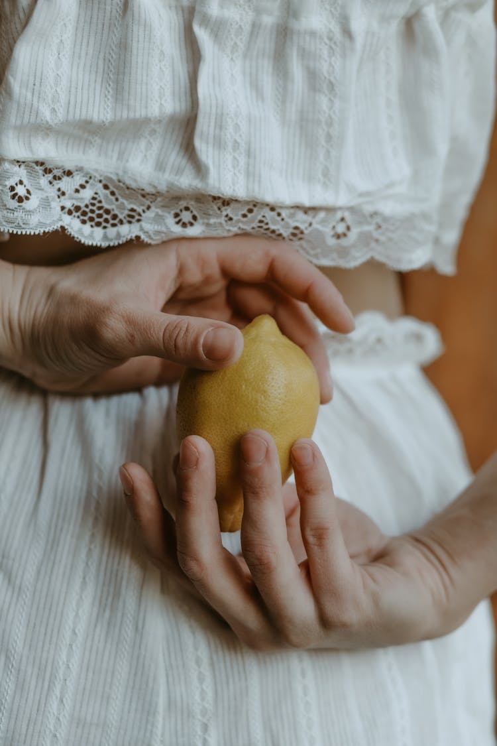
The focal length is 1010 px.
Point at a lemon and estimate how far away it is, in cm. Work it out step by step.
Location: (250, 406)
Opposite edges: (221, 530), (282, 334)
Size in the image = sqrt((282 - 221)^2 + (530 - 334)^2) = 205 px
Actual size: about 9.0 cm
Distance = focal length * actual size / size in the image = 1010 * 9.0 / 205 = 44.3 cm
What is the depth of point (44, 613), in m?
0.465
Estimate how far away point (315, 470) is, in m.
0.433
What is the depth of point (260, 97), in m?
0.474
